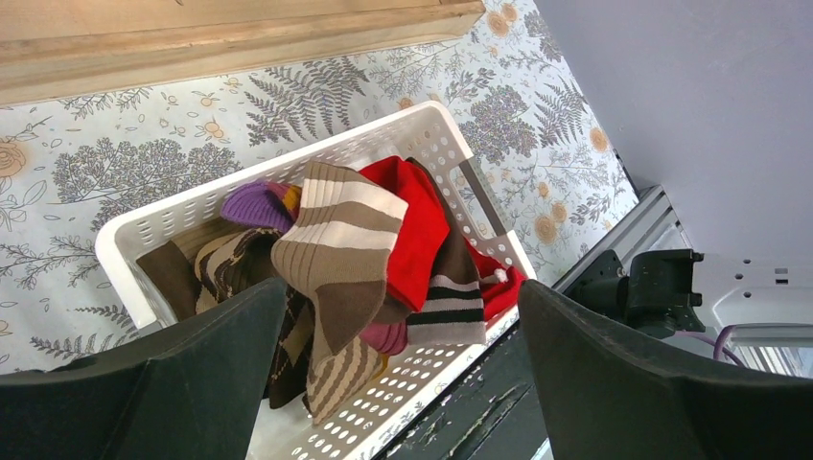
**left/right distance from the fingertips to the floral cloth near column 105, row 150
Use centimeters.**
Left 23.3 centimeters

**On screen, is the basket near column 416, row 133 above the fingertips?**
Yes

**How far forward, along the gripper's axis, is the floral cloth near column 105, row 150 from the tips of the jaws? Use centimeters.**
17.0 centimeters

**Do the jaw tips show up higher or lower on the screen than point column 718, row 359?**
Higher

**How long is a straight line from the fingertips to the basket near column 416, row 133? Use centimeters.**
29.1 centimeters

